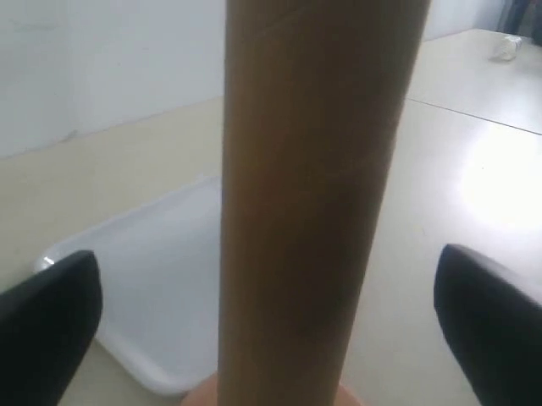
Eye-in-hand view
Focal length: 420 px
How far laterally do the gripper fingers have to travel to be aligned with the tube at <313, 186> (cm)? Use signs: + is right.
1.0
